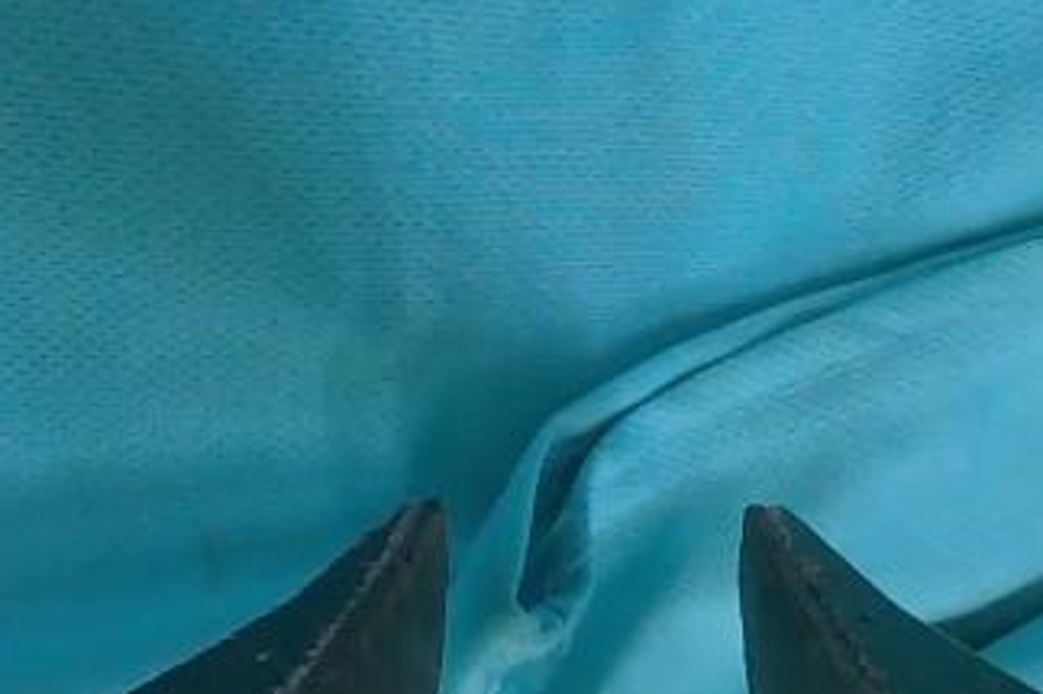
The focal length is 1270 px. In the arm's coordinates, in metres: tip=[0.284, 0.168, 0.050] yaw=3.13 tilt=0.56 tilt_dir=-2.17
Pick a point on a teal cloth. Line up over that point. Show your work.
Teal cloth: at (366, 27)
Where the gripper would land: (528, 435)
Error right in the picture ≈ -0.017 m
Error up in the picture ≈ 0.055 m
Picture right, in the arm's axes = (cos(yaw), sin(yaw)) = (cos(3.13), sin(3.13)) = (-1.000, 0.012)
Picture up, in the arm's axes = (-sin(yaw), cos(yaw)) = (-0.012, -1.000)
Move = error right · picture right + error up · picture up = -0.017 · (-1.000, 0.012) + 0.055 · (-0.012, -1.000) = (0.016, -0.055) m
Target = tip + move = (0.284, 0.168) + (0.016, -0.055) = (0.300, 0.113) m
Distance to move = √(0.016² + (-0.055)²) = 0.057 m
Lined up to begin with (within 0.02 m)? 0.057 ≥ 0.02, so no
